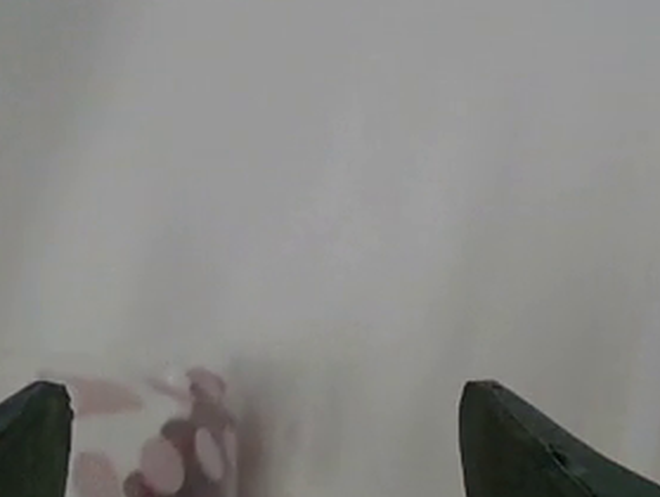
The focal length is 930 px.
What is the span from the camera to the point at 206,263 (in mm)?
603

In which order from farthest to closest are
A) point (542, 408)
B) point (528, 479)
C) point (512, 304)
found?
point (512, 304), point (542, 408), point (528, 479)

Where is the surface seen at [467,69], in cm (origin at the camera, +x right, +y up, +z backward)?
(8.2, 10.7, -56.4)

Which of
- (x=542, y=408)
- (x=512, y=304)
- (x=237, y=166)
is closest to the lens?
(x=542, y=408)

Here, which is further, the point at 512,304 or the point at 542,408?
the point at 512,304

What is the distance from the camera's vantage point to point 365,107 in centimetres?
59.0

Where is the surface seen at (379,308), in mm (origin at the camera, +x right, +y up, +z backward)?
(28, -34, -526)

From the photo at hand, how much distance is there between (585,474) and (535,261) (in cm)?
39.7

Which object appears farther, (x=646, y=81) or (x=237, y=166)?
(x=237, y=166)

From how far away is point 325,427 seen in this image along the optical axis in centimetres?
51.3

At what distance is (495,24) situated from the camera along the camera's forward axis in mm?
568

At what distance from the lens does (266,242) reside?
0.586 meters

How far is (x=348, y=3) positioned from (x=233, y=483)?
1.079ft

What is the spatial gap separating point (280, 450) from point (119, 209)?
23.7 cm

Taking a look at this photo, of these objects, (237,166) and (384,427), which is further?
(237,166)

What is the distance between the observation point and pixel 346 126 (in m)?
0.591

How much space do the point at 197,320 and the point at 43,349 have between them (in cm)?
13.4

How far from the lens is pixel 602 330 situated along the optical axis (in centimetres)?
46.1

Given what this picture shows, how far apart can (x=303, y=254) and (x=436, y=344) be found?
0.110 metres

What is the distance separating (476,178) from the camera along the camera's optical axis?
1.738 ft

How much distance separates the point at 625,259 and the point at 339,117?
0.212 m

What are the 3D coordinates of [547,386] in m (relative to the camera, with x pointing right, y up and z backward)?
(0.107, -0.069, -0.462)

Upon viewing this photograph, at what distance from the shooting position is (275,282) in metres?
0.569
